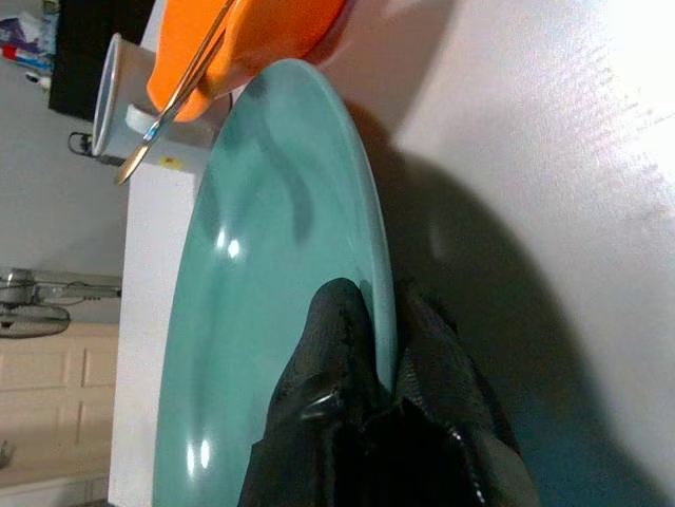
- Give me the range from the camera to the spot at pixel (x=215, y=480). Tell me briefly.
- Close to 0.207m.
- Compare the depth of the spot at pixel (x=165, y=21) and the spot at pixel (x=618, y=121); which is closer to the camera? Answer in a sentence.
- The nearer one is the spot at pixel (x=618, y=121).
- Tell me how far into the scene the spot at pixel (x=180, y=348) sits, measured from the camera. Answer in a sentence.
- I'd say 0.238m.
